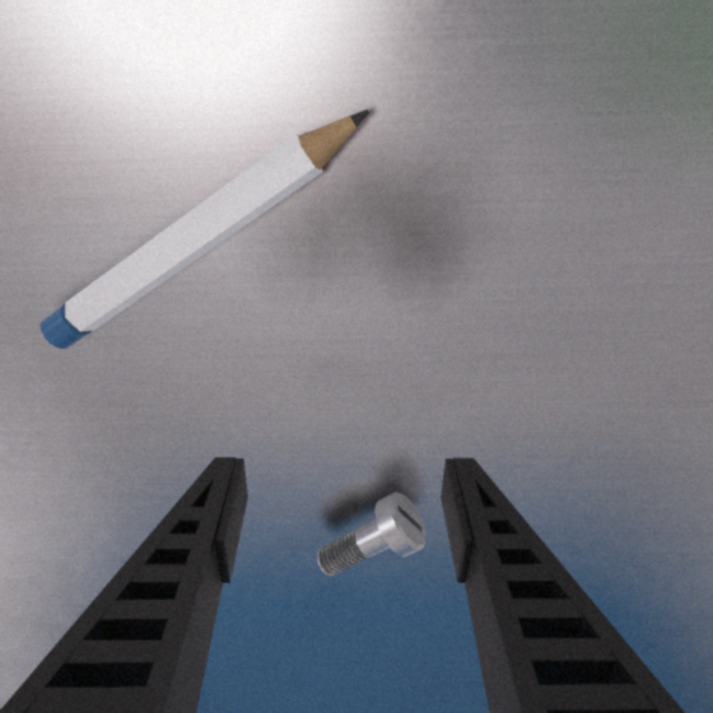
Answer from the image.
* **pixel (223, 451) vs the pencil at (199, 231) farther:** Pixel (223, 451)
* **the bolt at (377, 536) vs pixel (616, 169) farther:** The bolt at (377, 536)
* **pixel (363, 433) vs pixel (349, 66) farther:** Pixel (363, 433)
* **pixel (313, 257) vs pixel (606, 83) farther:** Pixel (313, 257)
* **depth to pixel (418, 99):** 0.121 m
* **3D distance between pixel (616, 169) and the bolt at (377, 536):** 0.122 m
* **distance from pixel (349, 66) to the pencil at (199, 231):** 0.048 m
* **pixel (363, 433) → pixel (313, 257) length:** 0.058 m
